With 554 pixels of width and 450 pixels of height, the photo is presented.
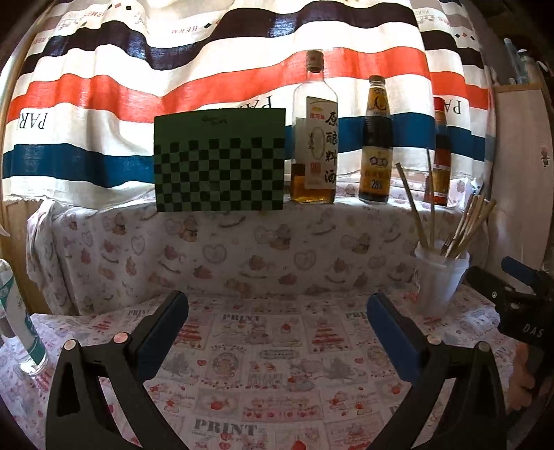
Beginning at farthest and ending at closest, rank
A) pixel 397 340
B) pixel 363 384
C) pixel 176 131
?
pixel 176 131 > pixel 363 384 > pixel 397 340

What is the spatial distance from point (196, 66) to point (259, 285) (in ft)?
1.246

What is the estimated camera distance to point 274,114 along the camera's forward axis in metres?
0.235

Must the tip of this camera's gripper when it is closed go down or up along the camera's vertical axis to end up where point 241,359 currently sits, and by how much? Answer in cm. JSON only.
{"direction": "down", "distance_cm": 10.9}

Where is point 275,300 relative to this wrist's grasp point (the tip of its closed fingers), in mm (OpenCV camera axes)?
(0, 74, 193)

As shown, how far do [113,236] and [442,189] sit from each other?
0.650 metres

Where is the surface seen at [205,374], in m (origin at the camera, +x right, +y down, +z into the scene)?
(-0.073, 0.150, 0.179)

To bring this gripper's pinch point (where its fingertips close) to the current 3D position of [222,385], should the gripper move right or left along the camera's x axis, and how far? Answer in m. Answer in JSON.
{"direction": "left", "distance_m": 0.053}

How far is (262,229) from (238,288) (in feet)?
0.338

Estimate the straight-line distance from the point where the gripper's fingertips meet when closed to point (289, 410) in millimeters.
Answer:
129

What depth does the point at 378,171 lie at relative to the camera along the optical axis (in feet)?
1.089

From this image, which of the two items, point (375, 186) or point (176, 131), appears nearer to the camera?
point (176, 131)

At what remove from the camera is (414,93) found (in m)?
0.258

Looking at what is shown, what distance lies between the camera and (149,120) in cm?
28.6

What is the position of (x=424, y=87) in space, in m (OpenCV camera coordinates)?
(0.270, -0.261, 0.249)

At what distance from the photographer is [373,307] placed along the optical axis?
0.317 feet

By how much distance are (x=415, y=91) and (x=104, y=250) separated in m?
0.622

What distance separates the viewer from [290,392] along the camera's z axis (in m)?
0.163

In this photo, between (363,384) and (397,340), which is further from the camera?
(363,384)

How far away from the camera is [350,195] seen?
0.402 metres

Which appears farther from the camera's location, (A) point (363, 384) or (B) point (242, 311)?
(B) point (242, 311)

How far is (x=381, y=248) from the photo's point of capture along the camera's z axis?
1.090 feet

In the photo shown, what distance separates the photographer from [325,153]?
0.971 feet

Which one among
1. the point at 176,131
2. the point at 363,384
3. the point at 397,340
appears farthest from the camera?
the point at 176,131

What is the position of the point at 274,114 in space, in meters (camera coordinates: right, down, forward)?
(-0.001, -0.145, 0.235)

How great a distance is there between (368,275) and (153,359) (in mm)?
353

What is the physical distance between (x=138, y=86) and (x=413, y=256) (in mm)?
605
